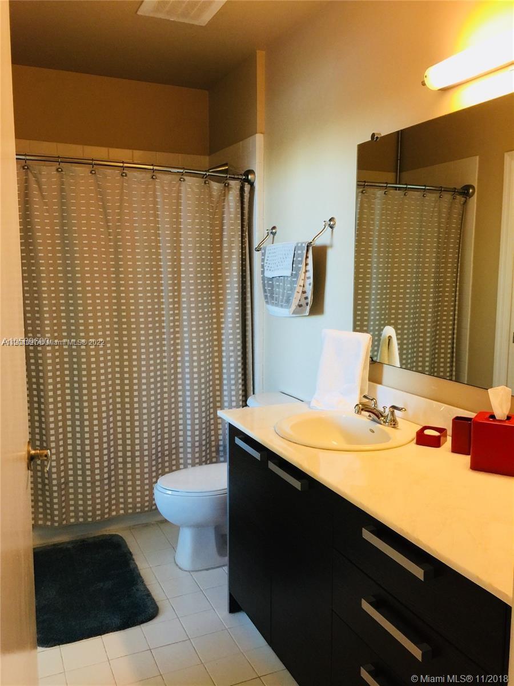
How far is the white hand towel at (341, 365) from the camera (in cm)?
239.7
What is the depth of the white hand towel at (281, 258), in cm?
282.5
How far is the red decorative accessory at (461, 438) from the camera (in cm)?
179.8
